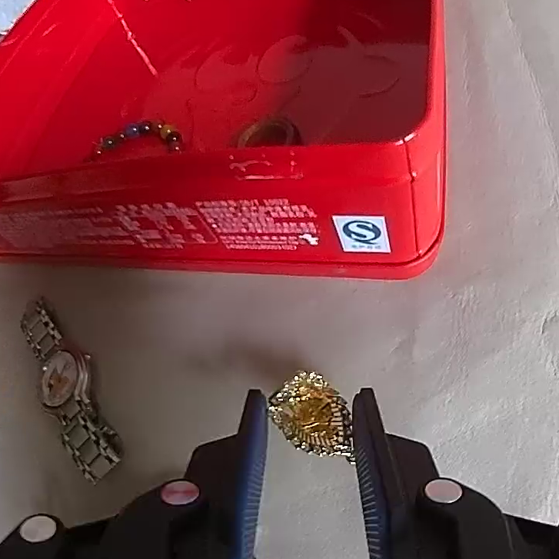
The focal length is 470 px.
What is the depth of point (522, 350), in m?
0.141
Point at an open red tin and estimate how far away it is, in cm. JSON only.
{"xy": [186, 227], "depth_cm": 15.2}
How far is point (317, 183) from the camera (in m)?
0.119
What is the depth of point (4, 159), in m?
0.239
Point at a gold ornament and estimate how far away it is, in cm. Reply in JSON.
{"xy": [309, 412], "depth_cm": 12.7}
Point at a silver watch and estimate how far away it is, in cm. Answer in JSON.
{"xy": [67, 387], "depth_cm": 17.0}
